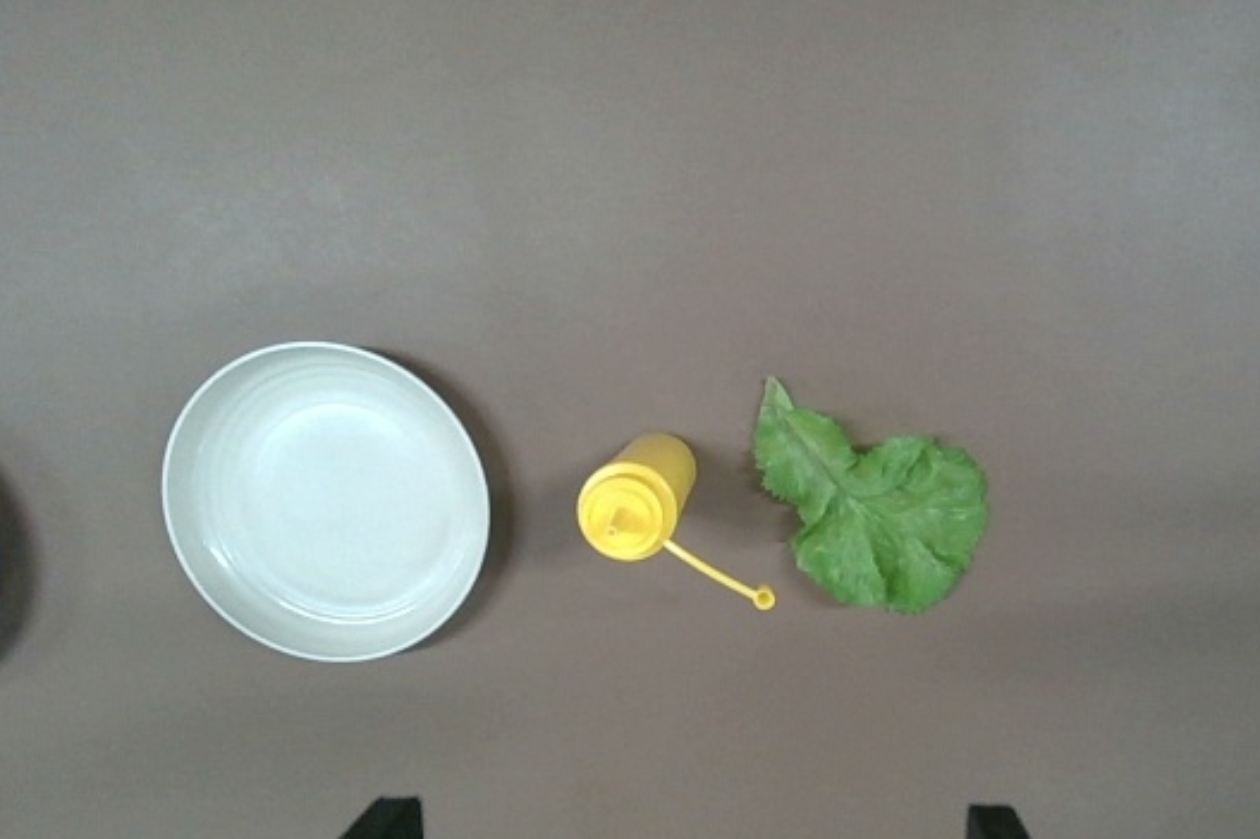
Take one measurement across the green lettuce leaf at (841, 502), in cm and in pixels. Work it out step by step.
Physical span ≈ 14.3 cm
Edges: (759, 472), (974, 553)
Apparent span = sqrt((974 - 759)^2 + (553 - 472)^2) = 230 px
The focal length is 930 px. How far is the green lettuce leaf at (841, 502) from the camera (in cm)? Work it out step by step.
Distance = focal length * physical span / apparent span = 930 * 14.3 / 230 = 57.8 cm
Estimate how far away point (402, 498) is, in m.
0.575
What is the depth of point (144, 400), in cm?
56.8
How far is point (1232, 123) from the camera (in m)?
0.535
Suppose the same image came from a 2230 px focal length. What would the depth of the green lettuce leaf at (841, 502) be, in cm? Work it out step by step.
Distance = focal length * physical span / apparent span = 2230 * 14.3 / 230 = 138.6 cm
